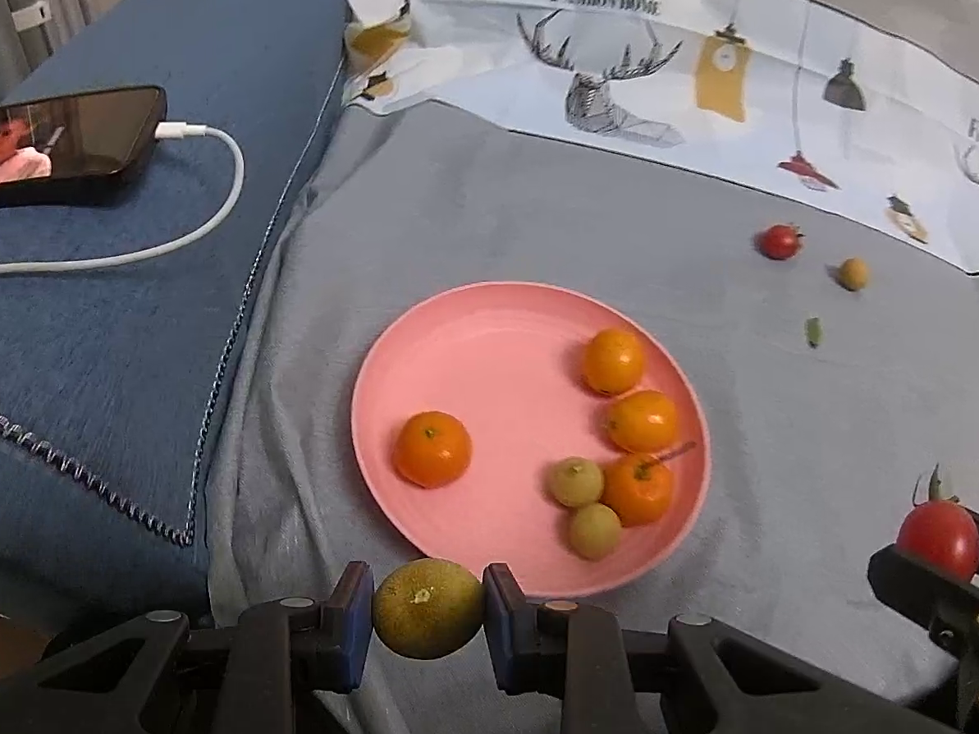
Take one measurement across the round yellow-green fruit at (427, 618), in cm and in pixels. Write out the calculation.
Physical size ≈ 2.3 cm
Edge pixels: (427, 558), (427, 659)
Size in pixels = 659 − 558 = 101 px
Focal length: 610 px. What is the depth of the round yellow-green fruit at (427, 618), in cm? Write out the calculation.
Distance = focal length × physical size / size in pixels = 610 × 2.3 / 101 = 13.9 cm
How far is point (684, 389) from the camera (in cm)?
34.0
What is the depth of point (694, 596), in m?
0.297
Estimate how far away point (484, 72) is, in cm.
55.6
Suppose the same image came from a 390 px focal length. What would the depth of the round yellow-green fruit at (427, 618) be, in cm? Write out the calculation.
Distance = focal length × physical size / size in pixels = 390 × 2.3 / 101 = 8.9 cm
